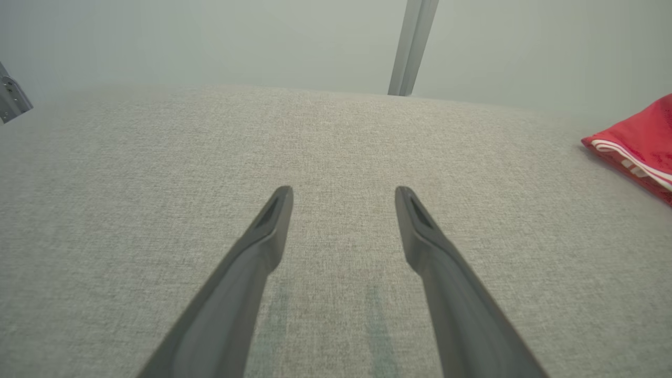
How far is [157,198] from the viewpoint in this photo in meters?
0.17

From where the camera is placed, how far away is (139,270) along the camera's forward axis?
0.451ft

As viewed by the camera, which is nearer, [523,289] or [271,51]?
[523,289]

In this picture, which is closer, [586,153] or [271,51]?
[586,153]

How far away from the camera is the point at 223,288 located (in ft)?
0.22

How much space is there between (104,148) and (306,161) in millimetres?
172

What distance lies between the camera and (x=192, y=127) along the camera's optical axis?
0.785 feet

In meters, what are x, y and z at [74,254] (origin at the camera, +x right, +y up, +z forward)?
(-0.151, -0.041, 0.140)

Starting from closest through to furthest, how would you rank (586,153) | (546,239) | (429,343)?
(429,343) < (546,239) < (586,153)

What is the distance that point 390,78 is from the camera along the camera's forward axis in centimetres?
70.0

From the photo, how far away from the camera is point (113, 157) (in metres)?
0.20

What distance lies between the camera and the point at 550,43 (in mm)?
608

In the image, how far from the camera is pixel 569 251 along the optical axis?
172mm

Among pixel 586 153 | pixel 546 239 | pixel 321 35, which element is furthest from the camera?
pixel 321 35

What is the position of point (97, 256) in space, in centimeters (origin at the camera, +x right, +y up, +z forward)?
(-13.7, -4.2, 14.1)

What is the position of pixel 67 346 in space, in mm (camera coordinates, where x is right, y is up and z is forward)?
(-125, -76, 110)

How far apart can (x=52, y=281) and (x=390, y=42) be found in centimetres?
72.0

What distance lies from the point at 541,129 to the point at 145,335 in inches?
16.52

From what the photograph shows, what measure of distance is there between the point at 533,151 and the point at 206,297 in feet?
1.04

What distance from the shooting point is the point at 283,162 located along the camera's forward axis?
0.697 ft

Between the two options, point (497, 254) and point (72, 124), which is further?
point (72, 124)

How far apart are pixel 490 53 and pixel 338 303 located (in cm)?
72.7
